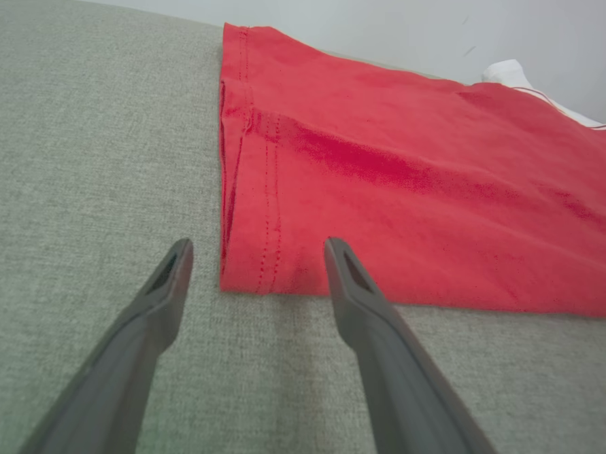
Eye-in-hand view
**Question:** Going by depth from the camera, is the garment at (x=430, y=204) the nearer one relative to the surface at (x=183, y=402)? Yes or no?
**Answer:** no

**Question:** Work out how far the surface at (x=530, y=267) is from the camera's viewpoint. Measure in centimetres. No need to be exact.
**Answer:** The camera is 16 centimetres from the surface at (x=530, y=267).

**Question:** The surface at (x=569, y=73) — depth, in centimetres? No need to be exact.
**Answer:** The surface at (x=569, y=73) sits about 56 centimetres away.

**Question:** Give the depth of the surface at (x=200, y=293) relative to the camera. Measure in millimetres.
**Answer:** Around 114 millimetres.

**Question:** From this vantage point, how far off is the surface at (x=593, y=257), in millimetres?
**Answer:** Roughly 179 millimetres from the viewpoint.

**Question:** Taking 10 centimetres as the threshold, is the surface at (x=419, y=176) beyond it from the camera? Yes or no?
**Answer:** yes

